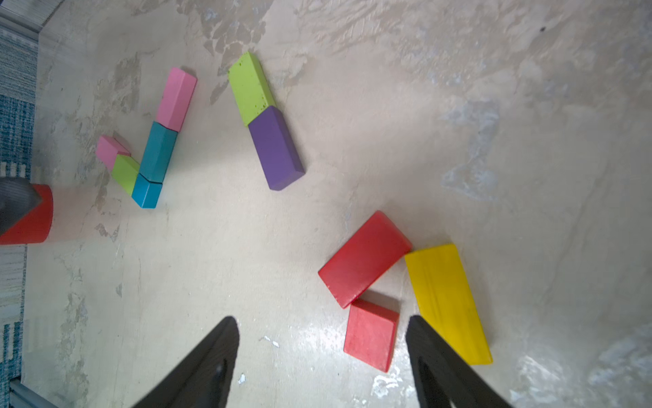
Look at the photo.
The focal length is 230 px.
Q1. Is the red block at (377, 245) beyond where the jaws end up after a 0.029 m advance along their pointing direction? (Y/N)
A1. Y

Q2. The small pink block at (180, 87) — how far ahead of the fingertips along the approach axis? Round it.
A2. 0.21 m

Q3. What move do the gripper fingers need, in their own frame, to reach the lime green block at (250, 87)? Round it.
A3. Left by 0.07 m, up by 0.08 m, forward by 0.16 m

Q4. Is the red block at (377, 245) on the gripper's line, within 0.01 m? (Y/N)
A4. N

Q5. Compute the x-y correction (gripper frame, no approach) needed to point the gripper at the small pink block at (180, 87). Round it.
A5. Left by 0.16 m, up by 0.08 m

